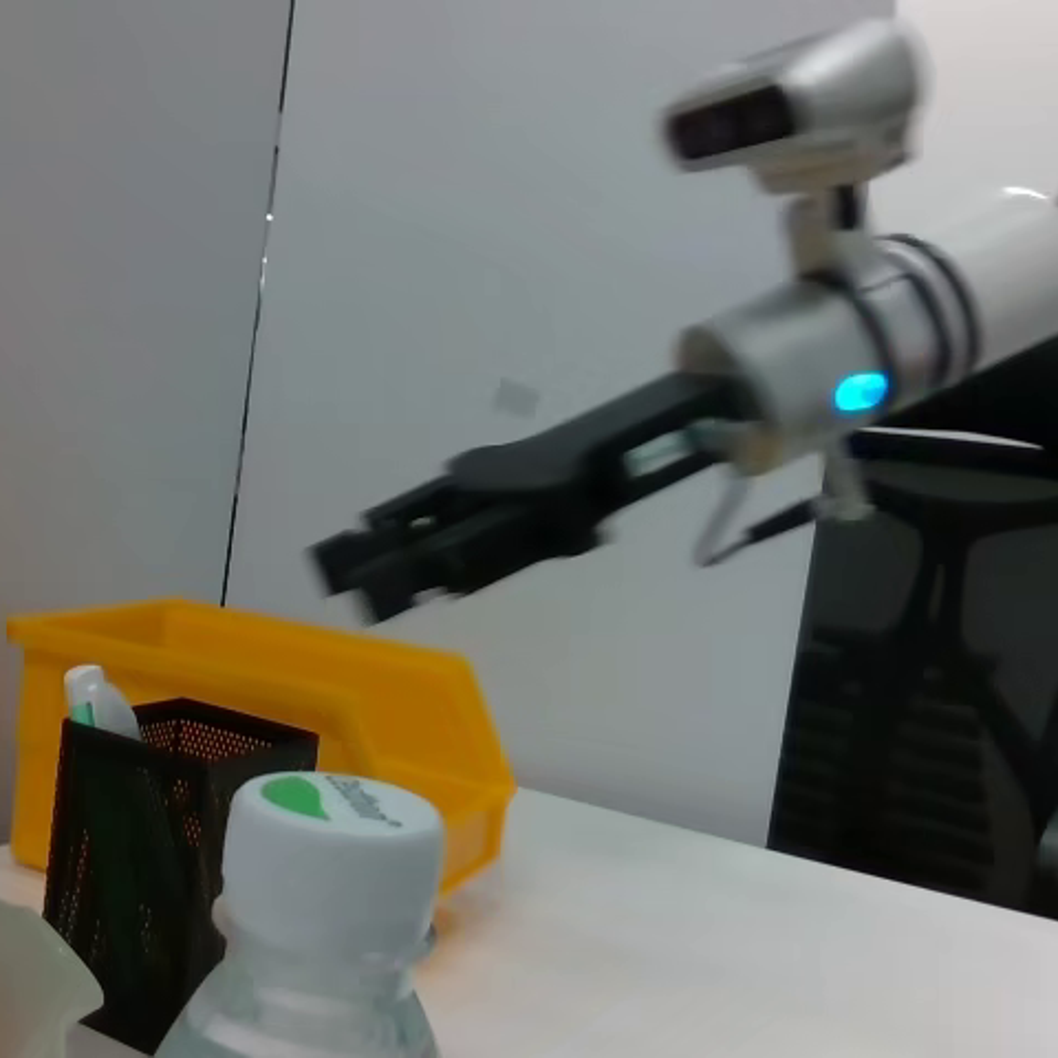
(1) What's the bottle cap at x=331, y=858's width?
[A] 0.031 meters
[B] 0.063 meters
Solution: [A]
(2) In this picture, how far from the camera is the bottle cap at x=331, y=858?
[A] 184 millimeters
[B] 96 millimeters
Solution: [A]
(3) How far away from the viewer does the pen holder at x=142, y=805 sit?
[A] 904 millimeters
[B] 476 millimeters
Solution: [B]
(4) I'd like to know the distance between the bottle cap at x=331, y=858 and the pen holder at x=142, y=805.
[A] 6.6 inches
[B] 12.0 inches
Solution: [B]
